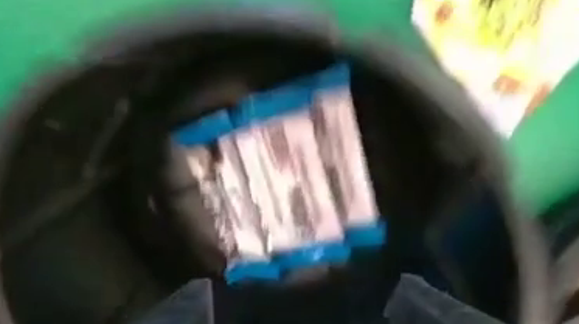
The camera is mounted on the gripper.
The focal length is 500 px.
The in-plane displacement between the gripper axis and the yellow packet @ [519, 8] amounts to 10.3 centimeters to the right and 6.2 centimeters up.
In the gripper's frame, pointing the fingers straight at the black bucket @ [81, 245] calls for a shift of 8.7 centimeters to the left and 3.3 centimeters down.
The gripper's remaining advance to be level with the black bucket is 10.0 centimeters.
